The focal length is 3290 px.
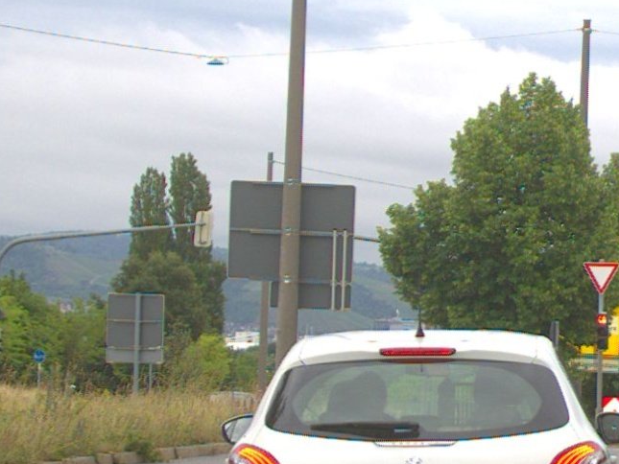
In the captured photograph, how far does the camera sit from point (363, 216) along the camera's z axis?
60.9 m

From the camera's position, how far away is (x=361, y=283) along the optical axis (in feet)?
200

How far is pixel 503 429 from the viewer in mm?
12782

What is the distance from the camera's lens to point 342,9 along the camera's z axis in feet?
199

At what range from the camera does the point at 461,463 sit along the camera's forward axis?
12.7m

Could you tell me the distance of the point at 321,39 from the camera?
60.6 m

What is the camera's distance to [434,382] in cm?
1273
